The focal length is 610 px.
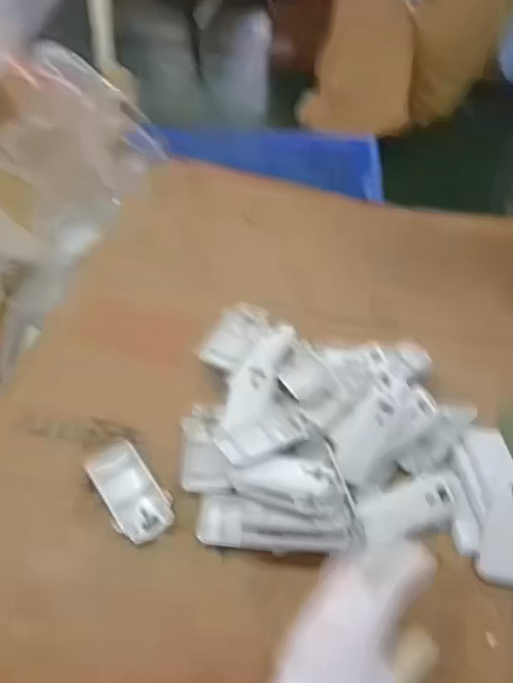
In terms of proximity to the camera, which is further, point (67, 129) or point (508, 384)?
point (67, 129)

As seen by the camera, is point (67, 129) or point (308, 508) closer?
point (308, 508)

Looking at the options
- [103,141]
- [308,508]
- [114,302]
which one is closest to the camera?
[308,508]

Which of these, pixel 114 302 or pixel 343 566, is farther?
pixel 114 302

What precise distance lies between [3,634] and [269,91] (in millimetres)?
2120

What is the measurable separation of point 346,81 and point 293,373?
1.980 meters

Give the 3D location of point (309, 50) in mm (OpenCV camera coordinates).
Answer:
(210, -1088, 2355)

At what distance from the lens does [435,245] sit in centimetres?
78.9

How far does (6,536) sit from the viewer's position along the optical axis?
1.838 ft

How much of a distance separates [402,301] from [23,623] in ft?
1.772

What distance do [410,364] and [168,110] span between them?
7.288 feet

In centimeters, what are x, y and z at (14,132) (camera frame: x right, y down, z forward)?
(-29.0, -25.2, 80.1)

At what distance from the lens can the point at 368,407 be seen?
55.9cm

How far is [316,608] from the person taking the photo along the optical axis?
414 mm

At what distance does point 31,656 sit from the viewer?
1.667 ft

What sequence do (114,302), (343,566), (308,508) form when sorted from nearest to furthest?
(343,566)
(308,508)
(114,302)

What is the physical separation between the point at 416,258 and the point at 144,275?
1.143ft

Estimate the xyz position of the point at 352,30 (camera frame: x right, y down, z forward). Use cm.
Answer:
(35.2, -110.3, 221.9)

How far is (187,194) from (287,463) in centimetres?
42.9

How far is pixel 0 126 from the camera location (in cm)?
79.2

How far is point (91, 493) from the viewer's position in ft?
1.894

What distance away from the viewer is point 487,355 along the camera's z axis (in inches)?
27.76

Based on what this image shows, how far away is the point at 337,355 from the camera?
0.630 m
